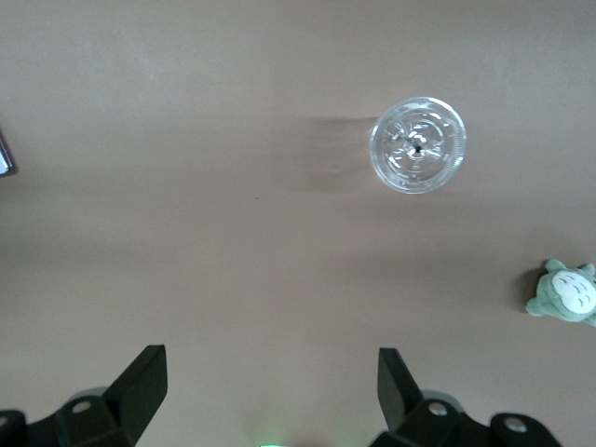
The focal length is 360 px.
In this picture, how far from the camera is the surface at (214, 431)? 65.3 centimetres.
Quick sanity check: the surface at (388, 343) more than 42 centimetres out from the camera? Reply YES or NO. YES.
What's the camera's distance to the surface at (163, 110)? 49.1 centimetres.
Figure out the depth difference between the surface at (521, 345) and the closer surface at (96, 174) 9.6 centimetres.
Is the grey-green plush at (564, 294) less than 70 centimetres away from where the picture was taken? Reply YES or NO. YES.
